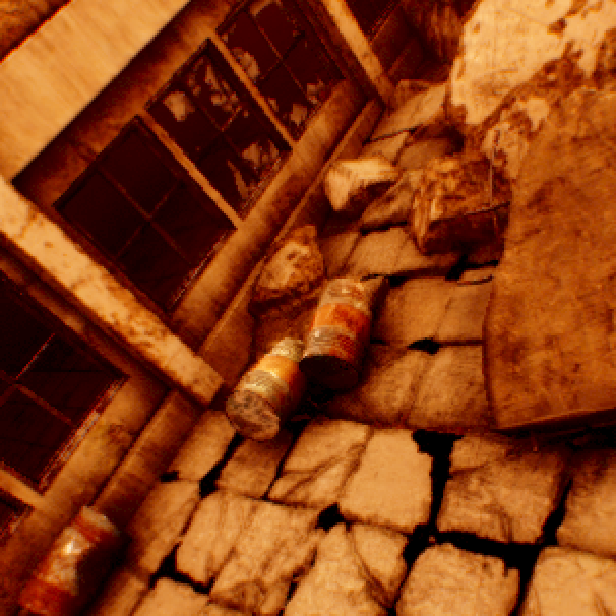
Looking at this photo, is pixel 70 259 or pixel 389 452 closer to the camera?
pixel 389 452

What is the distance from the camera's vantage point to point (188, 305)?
7.17 meters

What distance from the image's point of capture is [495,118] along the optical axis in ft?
20.5

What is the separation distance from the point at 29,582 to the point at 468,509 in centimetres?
384

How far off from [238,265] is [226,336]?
2.89ft

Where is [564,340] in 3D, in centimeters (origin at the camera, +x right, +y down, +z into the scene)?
(151, 20, 370)

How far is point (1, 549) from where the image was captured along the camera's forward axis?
5771mm

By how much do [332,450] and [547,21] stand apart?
4.48 meters

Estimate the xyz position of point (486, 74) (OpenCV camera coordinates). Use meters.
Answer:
(1.80, -2.28, 6.56)

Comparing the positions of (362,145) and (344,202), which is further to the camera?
(362,145)

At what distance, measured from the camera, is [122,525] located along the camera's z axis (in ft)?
20.8

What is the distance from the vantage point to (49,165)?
249 inches

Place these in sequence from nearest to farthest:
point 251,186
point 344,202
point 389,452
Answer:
1. point 389,452
2. point 344,202
3. point 251,186

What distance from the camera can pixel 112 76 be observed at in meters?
6.67

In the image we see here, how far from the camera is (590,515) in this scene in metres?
3.55

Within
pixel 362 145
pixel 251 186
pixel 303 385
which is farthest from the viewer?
pixel 251 186

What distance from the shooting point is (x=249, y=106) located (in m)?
8.04

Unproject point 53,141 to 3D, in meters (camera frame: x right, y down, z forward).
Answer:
(-2.26, -1.46, 6.24)

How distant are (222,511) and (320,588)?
1560mm

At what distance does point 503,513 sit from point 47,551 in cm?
426

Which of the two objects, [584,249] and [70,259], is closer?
[584,249]

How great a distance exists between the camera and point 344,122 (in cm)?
902

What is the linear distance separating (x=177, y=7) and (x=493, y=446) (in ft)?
18.5
